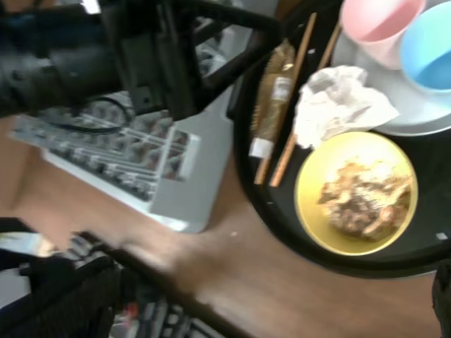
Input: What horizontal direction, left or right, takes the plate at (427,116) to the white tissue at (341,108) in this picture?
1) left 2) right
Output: 1)
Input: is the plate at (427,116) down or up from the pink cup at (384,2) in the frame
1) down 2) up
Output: 1)
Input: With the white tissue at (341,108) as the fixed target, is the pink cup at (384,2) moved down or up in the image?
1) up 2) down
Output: 2)
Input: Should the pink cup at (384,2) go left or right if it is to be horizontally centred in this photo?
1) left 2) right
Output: 1)
